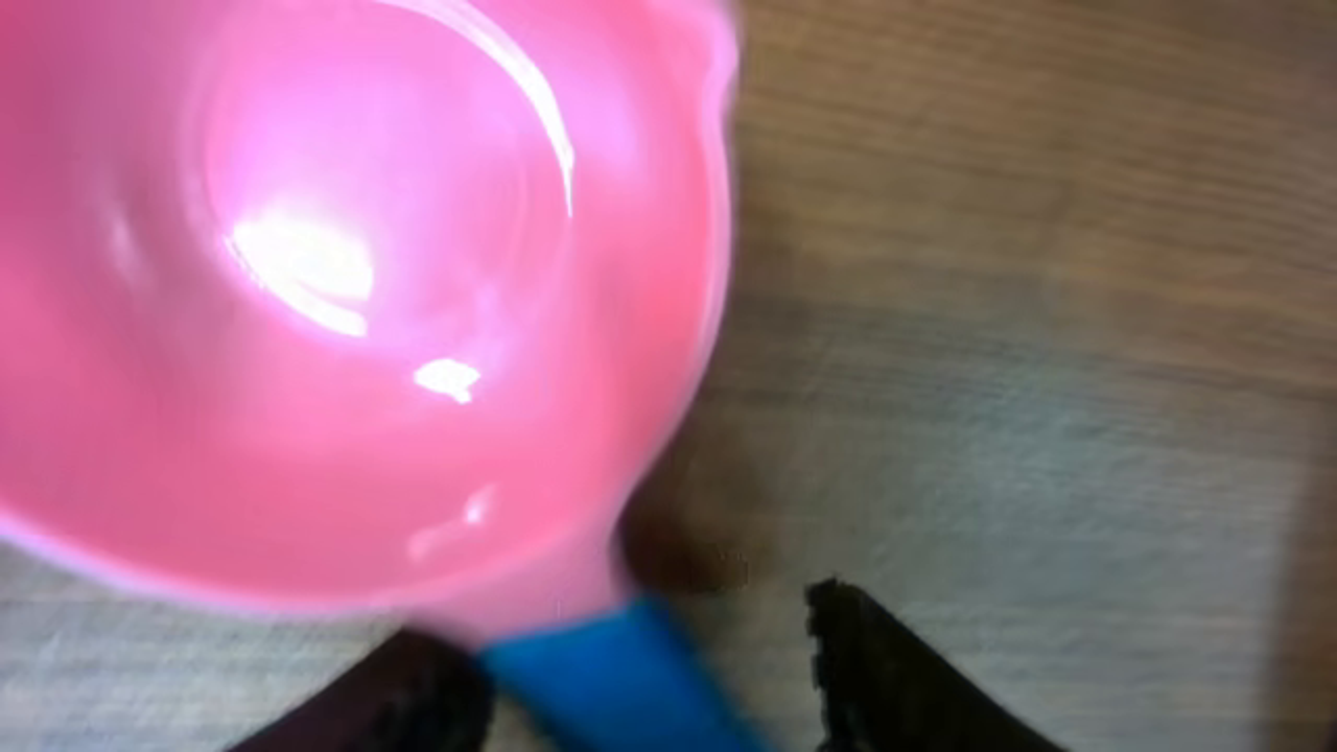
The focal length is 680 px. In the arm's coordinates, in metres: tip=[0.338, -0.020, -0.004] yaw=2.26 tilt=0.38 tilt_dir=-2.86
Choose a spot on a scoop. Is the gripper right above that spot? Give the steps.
Scoop: pixel (358, 293)
Going straight down, the gripper lands at: (653, 587)
Offset right in the picture: about -0.039 m
Offset up in the picture: about 0.044 m
Picture right, in the arm's axes = (cos(yaw), sin(yaw)) = (cos(2.26), sin(2.26)) = (-0.636, 0.772)
Picture up, in the arm's axes = (-sin(yaw), cos(yaw)) = (-0.772, -0.636)
Move = offset right * picture right + offset up * picture up = -0.039 * (-0.636, 0.772) + 0.044 * (-0.772, -0.636) = (-0.009, -0.058) m
New position = tip + move = (0.338, -0.020) + (-0.009, -0.058) = (0.329, -0.078) m
Length of the move = sqrt((-0.009)^2 + (-0.058)^2) = 0.059 m
Lined up (within 0.02 m)? 0.059 >= 0.02, so no
